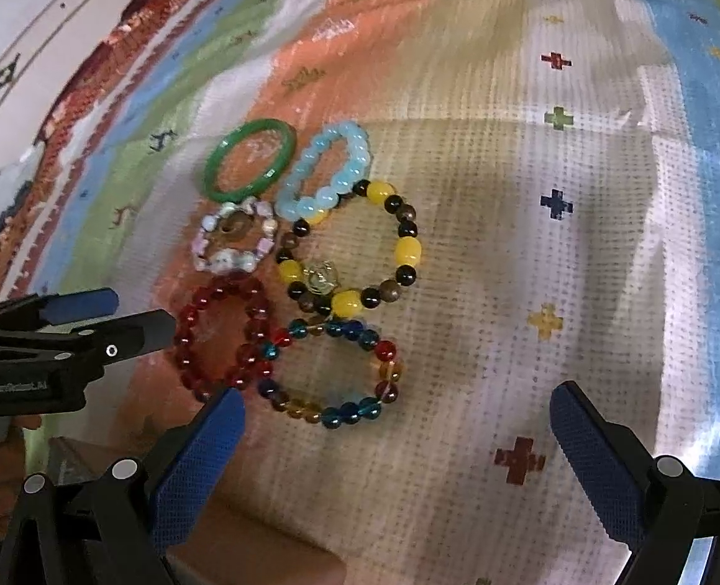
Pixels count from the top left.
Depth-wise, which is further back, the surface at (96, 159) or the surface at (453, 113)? surface at (96, 159)
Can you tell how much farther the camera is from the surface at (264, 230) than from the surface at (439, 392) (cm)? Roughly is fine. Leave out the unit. 6
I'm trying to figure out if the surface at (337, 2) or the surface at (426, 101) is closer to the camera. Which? surface at (426, 101)
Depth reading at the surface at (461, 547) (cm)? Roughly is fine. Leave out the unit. 12
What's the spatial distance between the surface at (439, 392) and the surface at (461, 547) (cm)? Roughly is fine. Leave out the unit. 7
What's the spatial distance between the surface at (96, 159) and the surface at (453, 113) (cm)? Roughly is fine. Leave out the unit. 43
